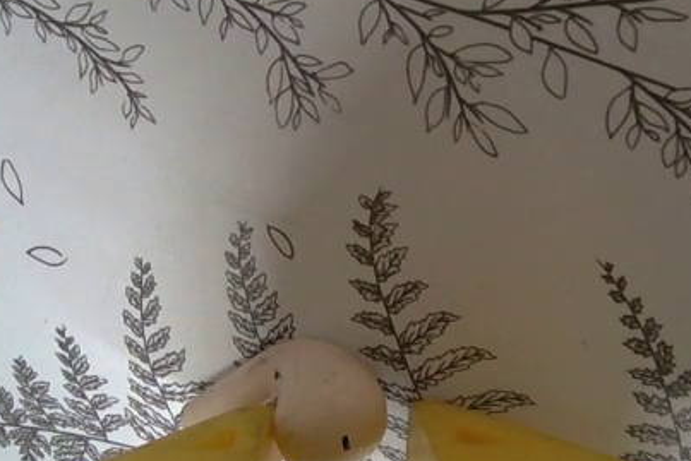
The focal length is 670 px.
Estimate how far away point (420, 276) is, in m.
0.086
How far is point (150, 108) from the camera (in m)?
0.089
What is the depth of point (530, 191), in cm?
7.9
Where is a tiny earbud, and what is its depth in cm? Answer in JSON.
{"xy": [316, 407], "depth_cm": 8.9}
